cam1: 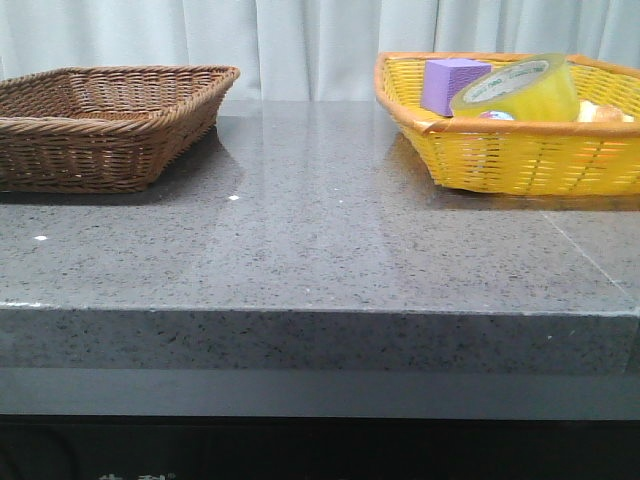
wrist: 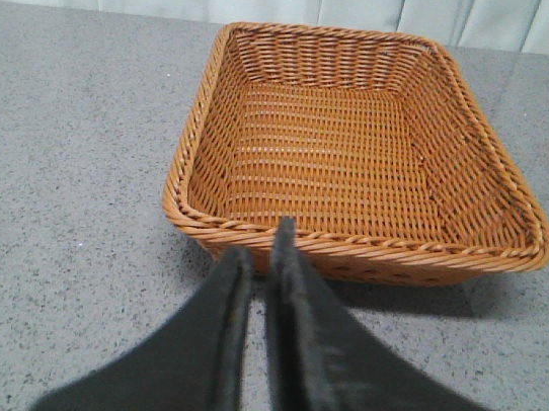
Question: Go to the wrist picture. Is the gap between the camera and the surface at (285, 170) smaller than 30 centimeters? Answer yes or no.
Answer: no

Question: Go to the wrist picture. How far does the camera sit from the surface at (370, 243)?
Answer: approx. 28.9 centimeters

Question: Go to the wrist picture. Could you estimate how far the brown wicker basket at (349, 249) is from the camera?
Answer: approx. 28.3 centimeters

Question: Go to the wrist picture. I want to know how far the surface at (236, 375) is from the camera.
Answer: approx. 8.7 centimeters

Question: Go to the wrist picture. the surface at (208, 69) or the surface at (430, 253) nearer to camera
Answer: the surface at (430, 253)

